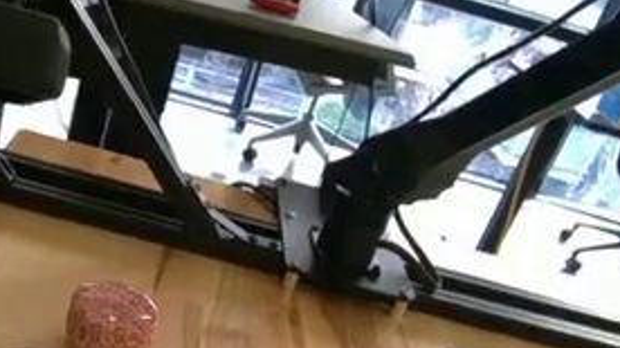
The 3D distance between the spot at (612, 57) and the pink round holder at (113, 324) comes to 14.9 in.
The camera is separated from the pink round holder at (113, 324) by 18.5 in.
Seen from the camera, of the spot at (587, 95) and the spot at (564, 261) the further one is the spot at (564, 261).
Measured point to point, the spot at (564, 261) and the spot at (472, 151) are 118.9 in apart.
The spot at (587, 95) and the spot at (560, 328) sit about 11.2 in from each other.
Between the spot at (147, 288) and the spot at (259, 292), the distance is 4.3 in.
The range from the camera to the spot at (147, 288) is 23.3 in.
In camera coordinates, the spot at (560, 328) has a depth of 29.7 in.
